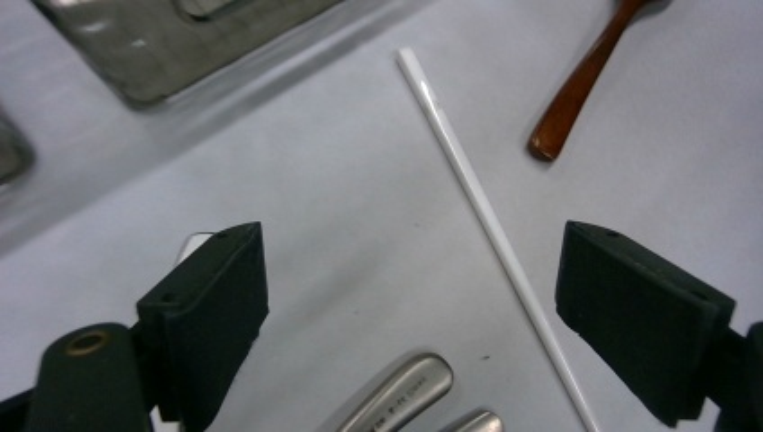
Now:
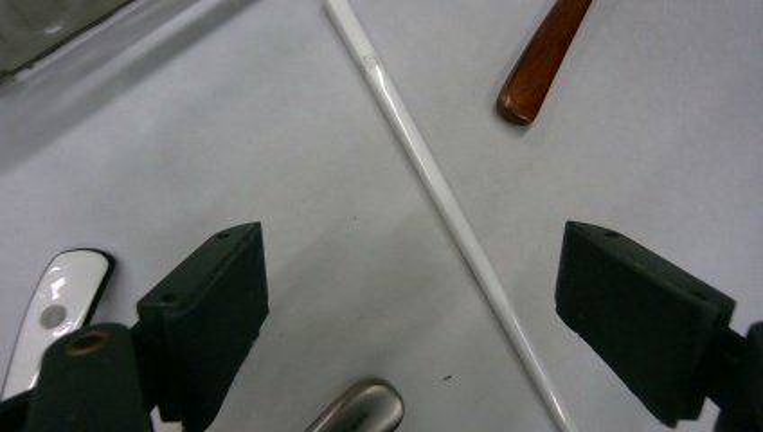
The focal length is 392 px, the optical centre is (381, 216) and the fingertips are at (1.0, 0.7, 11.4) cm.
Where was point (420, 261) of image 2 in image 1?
[466, 263]
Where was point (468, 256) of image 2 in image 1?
[505, 262]
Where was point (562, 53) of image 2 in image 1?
[578, 108]
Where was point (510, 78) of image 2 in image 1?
[538, 125]
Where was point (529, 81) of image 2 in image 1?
[554, 129]
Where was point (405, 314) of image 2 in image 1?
[454, 303]
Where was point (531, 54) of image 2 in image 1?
[555, 108]
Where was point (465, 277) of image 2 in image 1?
[502, 278]
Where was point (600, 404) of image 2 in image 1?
[611, 393]
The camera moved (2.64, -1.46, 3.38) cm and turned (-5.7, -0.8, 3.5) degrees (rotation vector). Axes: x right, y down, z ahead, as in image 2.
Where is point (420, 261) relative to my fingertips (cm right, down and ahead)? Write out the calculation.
Same point in image 1: (466, 263)
Lens distortion: small
Without the rotation = (466, 263) rotated by (5.7, 0.8, -3.5) degrees = (473, 218)
Shift in x = 473 - 420 = 53 px
Pixels from centre = 473 - 381 = 92 px
Depth = (focal length * move right - pixels from centre * move ahead) / shift = (392 * 2.64 - 92 * 3.38) / 53 = (1034.88 - 310.96) / 53 = 723.92 / 53 = 13.7 cm
Right of the camera = (x - centre x) * depth / focal length = (420 - 381) * 13.7 / 392 = 1.4 cm
Down from the camera = (y - centre y) * depth / focal length = (261 - 216) * 13.7 / 392 = 1.6 cm
From the fingertips = (right, down, depth) - fingertips = (1.4, 1.6, 13.7) - (1.0, 0.7, 11.4) = (0.4, 0.9, 2.3) cm
Between the fingers? no
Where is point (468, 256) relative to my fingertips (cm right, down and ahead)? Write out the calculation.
Same point in image 1: (505, 262)
Lens distortion: small
Without the rotation = (505, 262) rotated by (5.7, 0.8, -3.5) degrees = (512, 215)
Shift in x = 512 - 468 = 44 px
Pixels from centre = 512 - 381 = 131 px
Depth = (focal length * move right - pixels from centre * move ahead) / shift = (392 * 2.64 - 131 * 3.38) / 44 = (1034.88 - 442.78) / 44 = 592.1 / 44 = 13.5 cm
Right of the camera = (x - centre x) * depth / focal length = (468 - 381) * 13.5 / 392 = 3.0 cm
Down from the camera = (y - centre y) * depth / focal length = (256 - 216) * 13.5 / 392 = 1.4 cm
From the fingertips = (right, down, depth) - fingertips = (3.0, 1.4, 13.5) - (1.0, 0.7, 11.4) = (2.0, 0.7, 2.1) cm
Between the fingers? no
